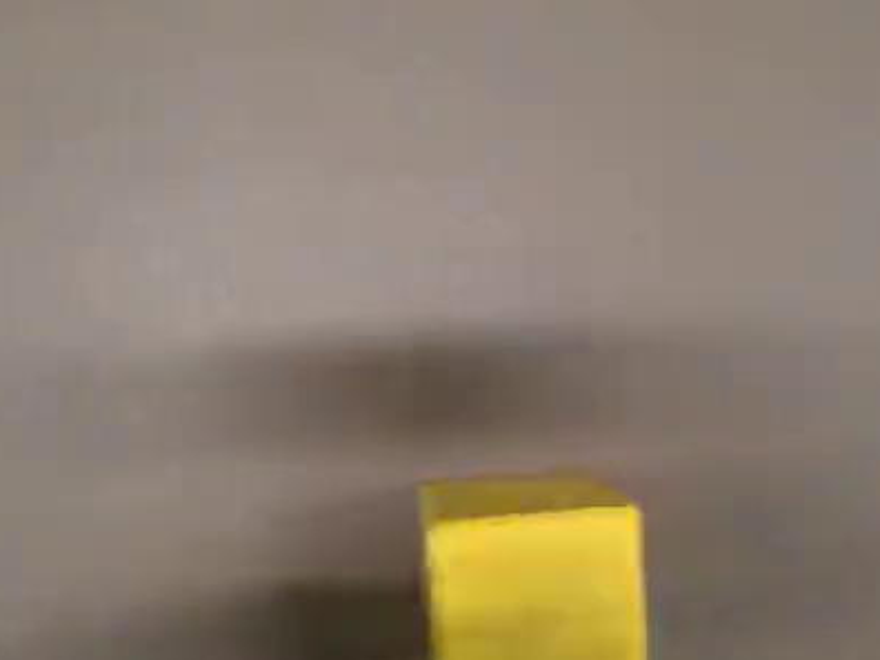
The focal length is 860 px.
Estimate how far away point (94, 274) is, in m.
0.24
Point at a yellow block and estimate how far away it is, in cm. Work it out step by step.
Location: (534, 558)
Edges: (430, 602), (643, 587)
Apparent size = sqrt((643 - 430)^2 + (602 - 587)^2) = 214 px
Real size ≈ 5.0 cm
Distance = focal length * real size / apparent size = 860 * 5.0 / 214 = 20.1 cm
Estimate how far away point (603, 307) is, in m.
0.24
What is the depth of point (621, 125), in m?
0.24
